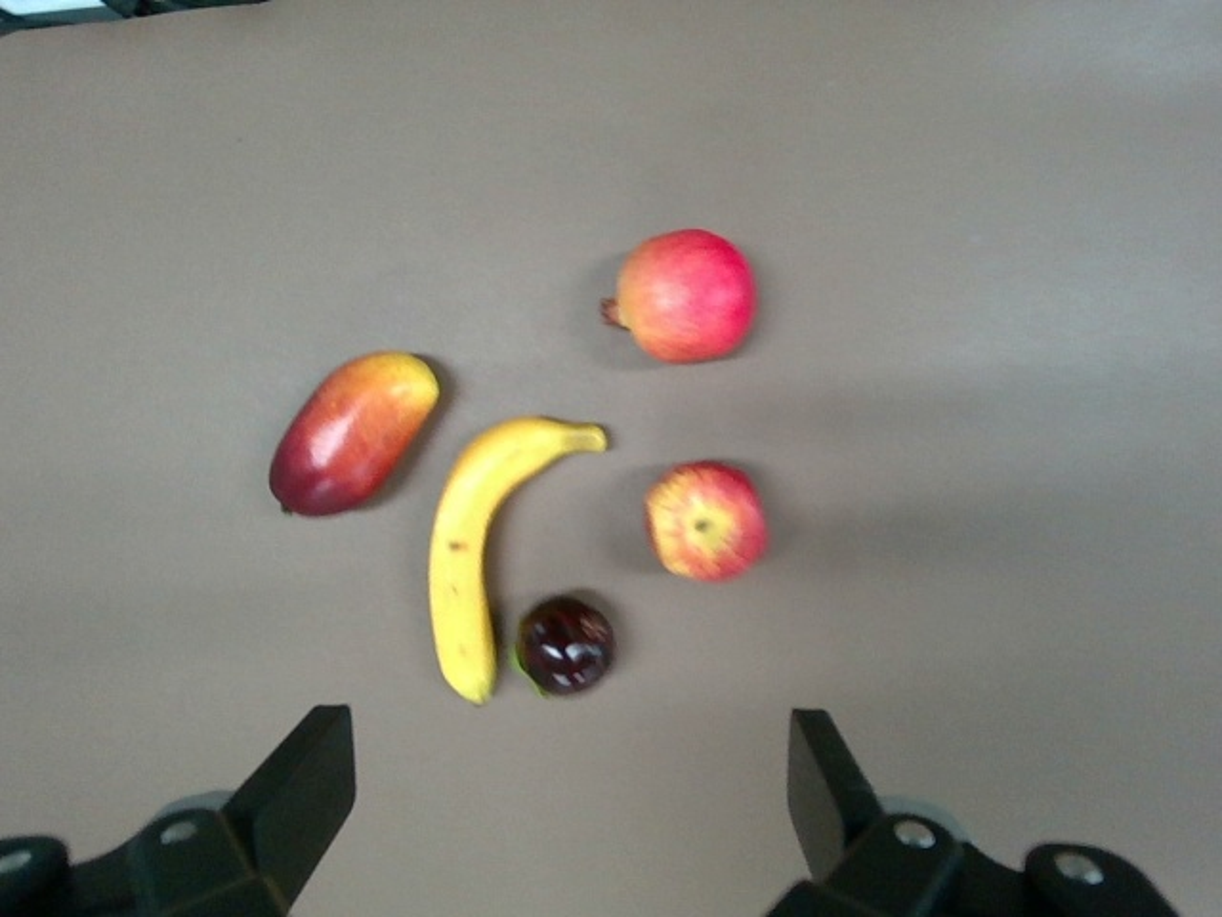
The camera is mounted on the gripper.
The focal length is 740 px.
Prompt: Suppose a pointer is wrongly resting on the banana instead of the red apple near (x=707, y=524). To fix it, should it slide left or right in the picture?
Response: right

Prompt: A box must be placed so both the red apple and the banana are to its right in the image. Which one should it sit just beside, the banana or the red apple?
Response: the banana

